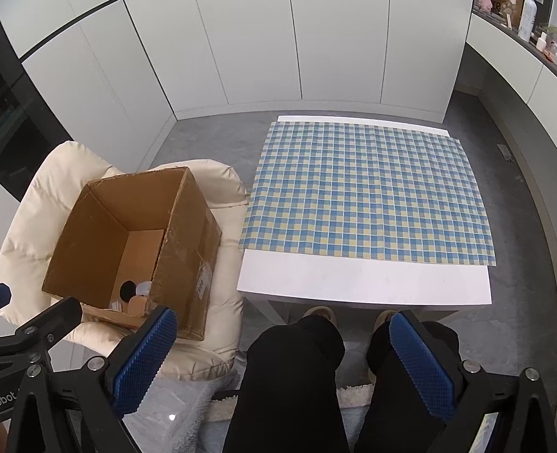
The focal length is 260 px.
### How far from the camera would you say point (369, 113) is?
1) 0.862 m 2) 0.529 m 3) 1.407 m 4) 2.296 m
3)

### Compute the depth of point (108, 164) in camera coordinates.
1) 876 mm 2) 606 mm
2)

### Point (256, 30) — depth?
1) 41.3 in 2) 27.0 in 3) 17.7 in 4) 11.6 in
1)

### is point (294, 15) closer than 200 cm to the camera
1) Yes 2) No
1)

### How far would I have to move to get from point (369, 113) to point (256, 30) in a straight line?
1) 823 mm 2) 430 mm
1)

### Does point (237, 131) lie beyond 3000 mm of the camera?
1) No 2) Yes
1)

